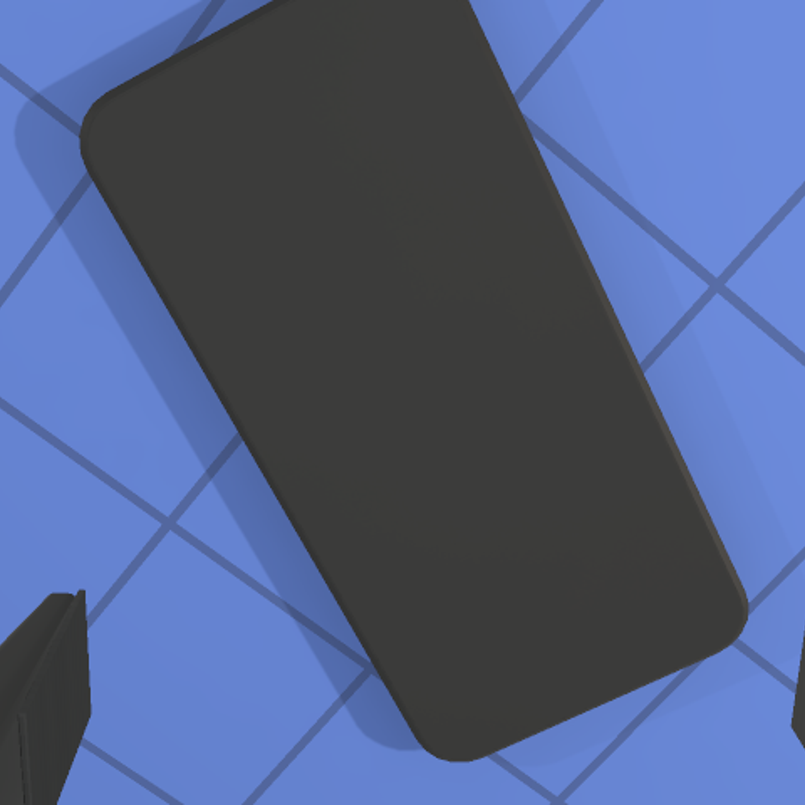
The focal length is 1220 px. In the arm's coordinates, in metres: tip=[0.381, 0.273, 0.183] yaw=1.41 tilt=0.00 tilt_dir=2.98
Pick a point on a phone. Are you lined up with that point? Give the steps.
Phone: at (420, 361)
Spot straight below the gripper: (406, 380)
Offset right in the picture ≈ 0.002 m
Offset up in the picture ≈ 0.004 m
Picture right, in the arm's axes = (cos(yaw), sin(yaw)) = (cos(1.41), sin(1.41)) = (0.160, 0.987)
Picture up, in the arm's axes = (-sin(yaw), cos(yaw)) = (-0.987, 0.160)
Move = offset right × picture right + offset up × picture up = 0.002 × (0.160, 0.987) + 0.004 × (-0.987, 0.160) = (-0.004, 0.003) m
Goal = tip + move = (0.381, 0.273) + (-0.004, 0.003) = (0.377, 0.276) m
Length of the move = √((-0.004)² + 0.003²) = 0.005 m
Lined up (within 0.02 m)? 0.005 < 0.02, so yes
